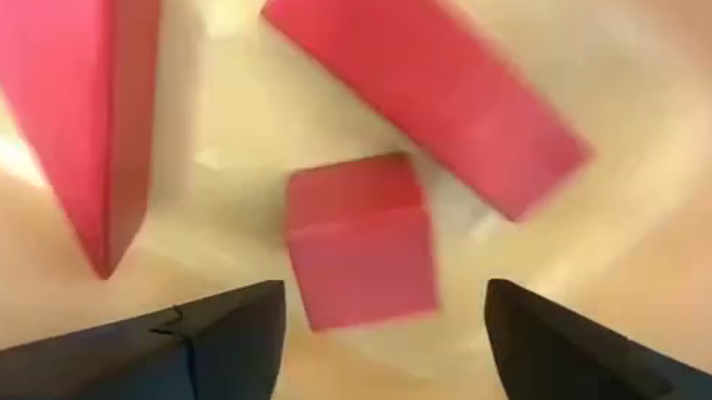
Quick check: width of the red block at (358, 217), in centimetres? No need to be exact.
roughly 3 cm
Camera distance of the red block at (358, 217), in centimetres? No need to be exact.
Maybe 10 cm.
